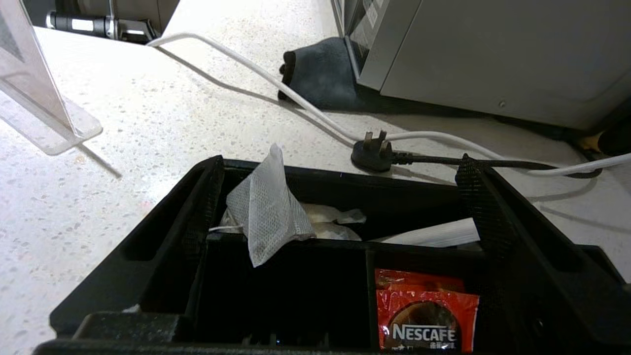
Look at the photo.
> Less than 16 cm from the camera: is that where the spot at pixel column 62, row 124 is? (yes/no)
No.
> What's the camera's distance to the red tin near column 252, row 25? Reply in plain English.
I can't find the red tin in this picture.
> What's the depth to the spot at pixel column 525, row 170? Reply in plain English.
Its depth is about 34 cm.
